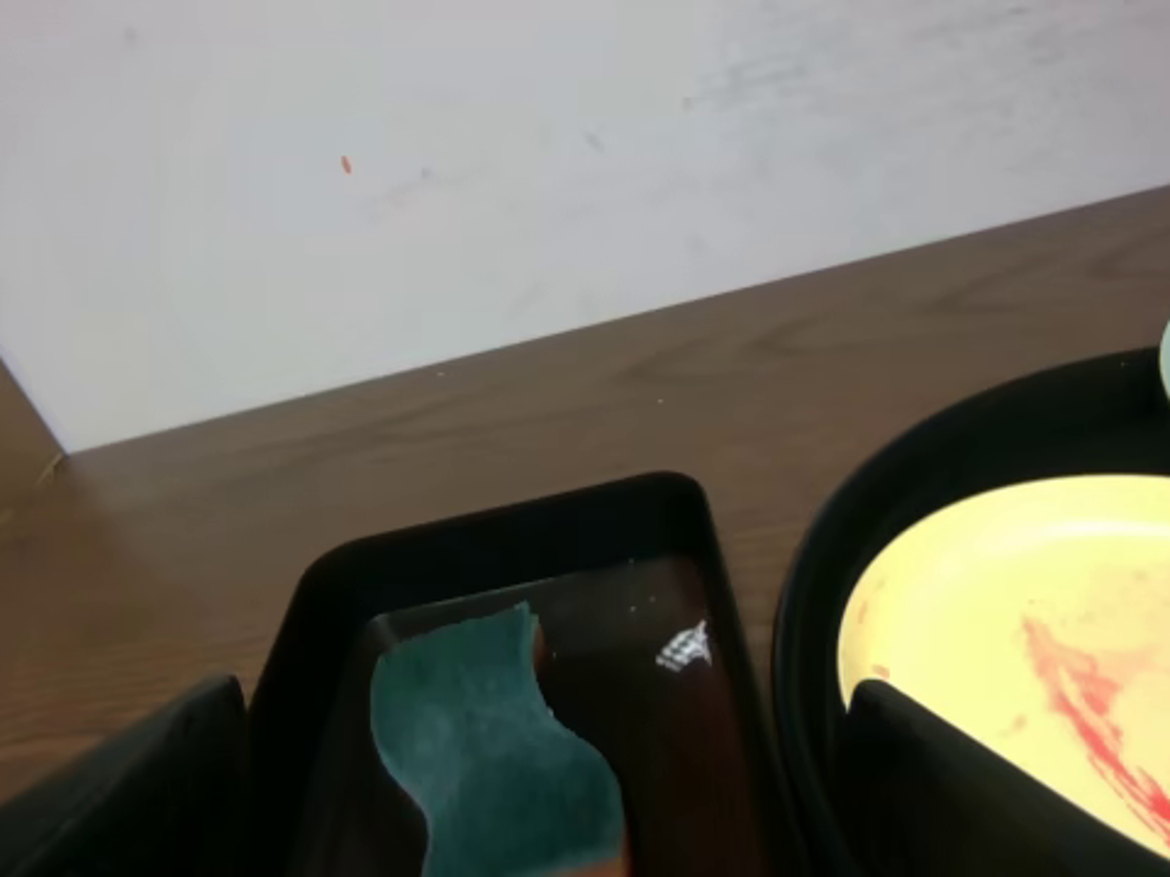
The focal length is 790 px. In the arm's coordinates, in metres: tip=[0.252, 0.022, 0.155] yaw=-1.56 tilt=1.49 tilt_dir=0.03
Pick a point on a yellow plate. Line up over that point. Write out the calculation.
Yellow plate: pixel (1088, 656)
Spot straight below the gripper: below the picture
Offset right in the picture ≈ 0.143 m
Offset up in the picture ≈ 0.122 m
Picture right, in the arm's axes = (cos(yaw), sin(yaw)) = (cos(-1.56), sin(-1.56)) = (0.011, -1.000)
Picture up, in the arm's axes = (-sin(yaw), cos(yaw)) = (1.000, 0.011)
Move = offset right * picture right + offset up * picture up = 0.143 * (0.011, -1.000) + 0.122 * (1.000, 0.011) = (0.124, -0.142) m
Goal = tip + move = (0.252, 0.022) + (0.124, -0.142) = (0.376, -0.120) m
Distance to move = sqrt(0.124^2 + (-0.142)^2) = 0.189 m
Lined up to begin with (within 0.02 m)? 0.189 >= 0.02, so no
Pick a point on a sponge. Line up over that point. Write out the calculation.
Sponge: pixel (491, 768)
Spot straight below the gripper: below the picture
Offset right in the picture ≈ -0.057 m
Offset up in the picture ≈ 0.106 m
Picture right, in the arm's axes = (cos(yaw), sin(yaw)) = (cos(-1.56), sin(-1.56)) = (0.011, -1.000)
Picture up, in the arm's axes = (-sin(yaw), cos(yaw)) = (1.000, 0.011)
Move = offset right * picture right + offset up * picture up = -0.057 * (0.011, -1.000) + 0.106 * (1.000, 0.011) = (0.105, 0.058) m
Goal = tip + move = (0.252, 0.022) + (0.105, 0.058) = (0.357, 0.080) m
Distance to move = sqrt(0.105^2 + 0.058^2) = 0.120 m
Lined up to begin with (within 0.02 m)? 0.120 >= 0.02, so no
